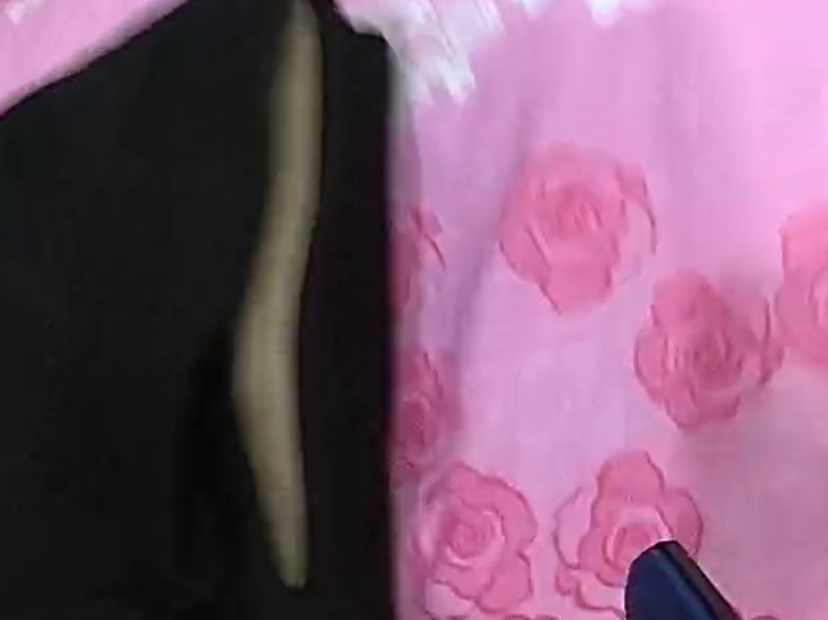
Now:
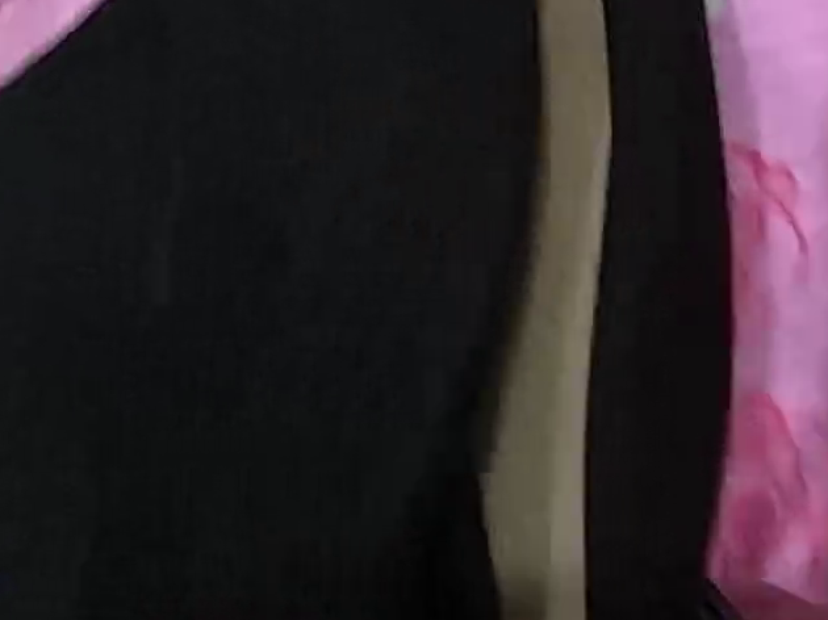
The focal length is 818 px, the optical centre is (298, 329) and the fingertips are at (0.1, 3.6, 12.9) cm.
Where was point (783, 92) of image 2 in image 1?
[436, 168]
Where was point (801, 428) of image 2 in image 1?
[437, 361]
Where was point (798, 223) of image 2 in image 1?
[437, 246]
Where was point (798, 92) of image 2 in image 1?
[445, 167]
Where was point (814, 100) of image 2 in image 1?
[453, 171]
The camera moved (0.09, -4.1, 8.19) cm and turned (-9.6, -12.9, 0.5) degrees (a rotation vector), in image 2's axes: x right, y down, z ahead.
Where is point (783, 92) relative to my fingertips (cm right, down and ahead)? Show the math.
In image 1: (436, 168)
Lens distortion: too large to triangulate
Depth by eye ≈ 12.2 cm
Right of the camera ≈ 8.6 cm
Down from the camera ≈ -4.2 cm
From the fingertips = (right, down, depth) − fingertips = (8.6, -4.2, 12.2) − (0.1, 3.6, 12.9) = (8.5, -7.8, -0.7) cm
If I closed now, would that point be between the fingertips? no
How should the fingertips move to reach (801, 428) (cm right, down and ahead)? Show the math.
In image 1: (437, 361)
Lens distortion: noticeable, but triangulation still works here
With the camera's turn undone = (437, 361) rotated by (9.6, 12.9, -0.5) degrees = (640, 218)
Parallax in y = 218 − 428 = -210 px
Pixels from centre = 218 − 329 = -111 px
Depth = (focal length × move down − pixels from centre × move ahead) / parallax = (818 × (-4.1) − (-111) × 8.19) / (-210) = (-3353.8 − (-909.09)) / (-210) = -2444.71 / (-210) = 11.6 cm
Right of the camera ≈ 8.3 cm
Down from the camera ≈ 1.7 cm
From the fingertips = (right, down, depth) − fingertips = (8.3, 1.7, 11.6) − (0.1, 3.6, 12.9) = (8.2, -1.9, -1.3) cm
If I closed now, would that point be between the fingertips? no
